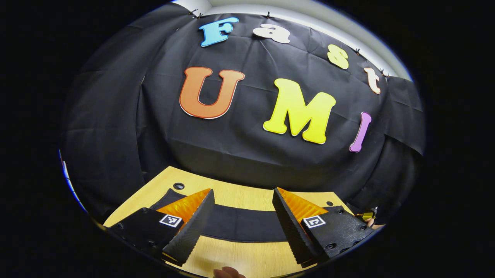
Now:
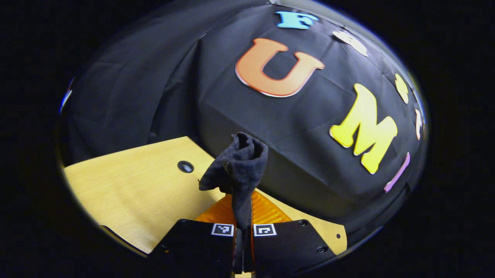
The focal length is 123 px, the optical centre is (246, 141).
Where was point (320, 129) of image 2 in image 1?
[256, 128]
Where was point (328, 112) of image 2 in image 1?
[257, 113]
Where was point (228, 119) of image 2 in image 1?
[191, 144]
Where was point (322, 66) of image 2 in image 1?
[243, 76]
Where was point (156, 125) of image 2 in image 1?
[144, 165]
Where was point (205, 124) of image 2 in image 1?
[178, 153]
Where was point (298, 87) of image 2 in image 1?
[228, 104]
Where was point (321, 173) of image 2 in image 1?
[272, 158]
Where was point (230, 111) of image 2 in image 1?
[189, 138]
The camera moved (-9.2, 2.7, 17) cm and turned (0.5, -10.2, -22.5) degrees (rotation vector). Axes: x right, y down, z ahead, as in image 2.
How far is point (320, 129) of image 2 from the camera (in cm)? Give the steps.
Match in image 1: (256, 128)
Lens distortion: too large to triangulate
Depth by eye ≈ 35.9 cm
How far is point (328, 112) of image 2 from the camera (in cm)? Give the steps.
Match in image 1: (257, 113)
Lens distortion: too large to triangulate
Depth by eye ≈ 34.6 cm
